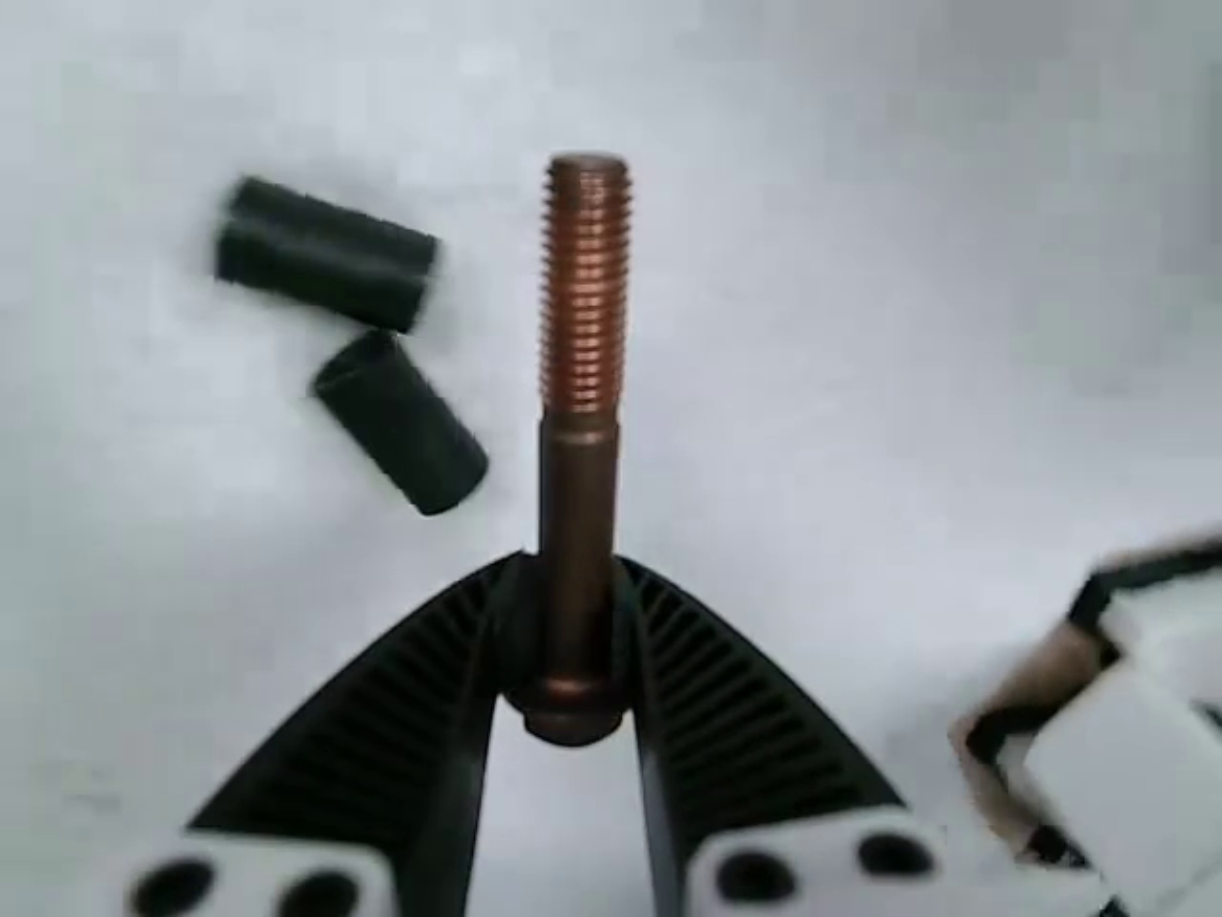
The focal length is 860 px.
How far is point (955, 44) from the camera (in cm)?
15.4
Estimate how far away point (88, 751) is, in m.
0.20
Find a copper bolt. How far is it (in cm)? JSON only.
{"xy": [581, 384], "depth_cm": 10.8}
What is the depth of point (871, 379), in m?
0.19
